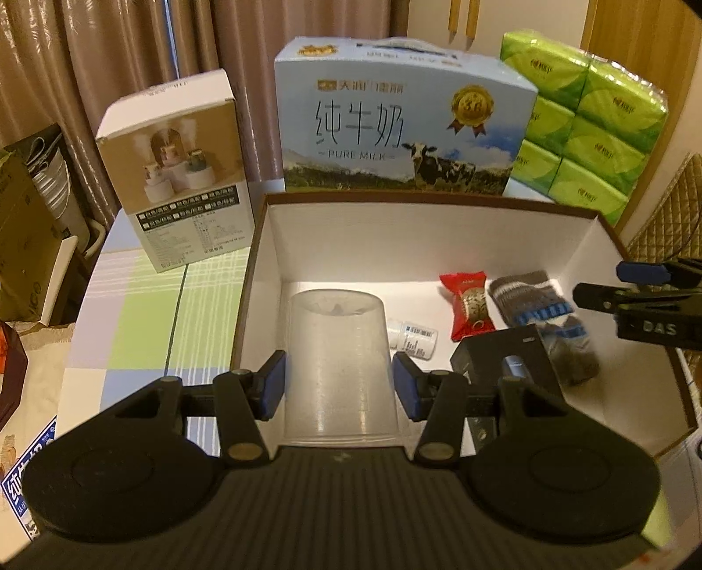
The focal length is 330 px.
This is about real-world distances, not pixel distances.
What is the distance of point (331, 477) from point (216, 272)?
0.331 m

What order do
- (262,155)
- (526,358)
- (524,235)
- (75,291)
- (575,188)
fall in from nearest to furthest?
(526,358) < (524,235) < (575,188) < (75,291) < (262,155)

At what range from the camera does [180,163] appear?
0.260 metres

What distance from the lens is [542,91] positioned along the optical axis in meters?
0.348

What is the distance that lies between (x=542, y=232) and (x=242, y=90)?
1.120 meters

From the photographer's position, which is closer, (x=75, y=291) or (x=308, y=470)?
(x=308, y=470)

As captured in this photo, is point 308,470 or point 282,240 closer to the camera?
point 308,470

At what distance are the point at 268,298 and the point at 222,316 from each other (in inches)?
3.38

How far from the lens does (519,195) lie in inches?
18.17

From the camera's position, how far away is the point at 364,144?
1.077 ft

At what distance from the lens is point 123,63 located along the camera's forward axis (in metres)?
0.785

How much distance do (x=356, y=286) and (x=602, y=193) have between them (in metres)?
0.420

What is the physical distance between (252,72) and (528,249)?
109.9cm

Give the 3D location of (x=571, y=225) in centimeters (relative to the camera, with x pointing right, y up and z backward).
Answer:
(23.9, 5.6, -27.8)

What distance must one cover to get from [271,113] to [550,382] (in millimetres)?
1228

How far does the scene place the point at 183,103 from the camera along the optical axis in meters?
0.234

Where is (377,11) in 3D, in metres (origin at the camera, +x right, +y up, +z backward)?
(0.123, 0.946, -0.860)

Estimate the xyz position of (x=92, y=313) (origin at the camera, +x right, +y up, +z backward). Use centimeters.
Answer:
(-29.7, -4.0, -30.3)

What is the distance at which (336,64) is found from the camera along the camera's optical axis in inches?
10.24

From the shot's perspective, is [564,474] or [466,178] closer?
[564,474]

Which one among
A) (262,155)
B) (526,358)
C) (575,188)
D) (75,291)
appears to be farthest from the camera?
(262,155)

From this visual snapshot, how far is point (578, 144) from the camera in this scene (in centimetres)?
36.4

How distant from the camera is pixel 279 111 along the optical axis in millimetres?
300
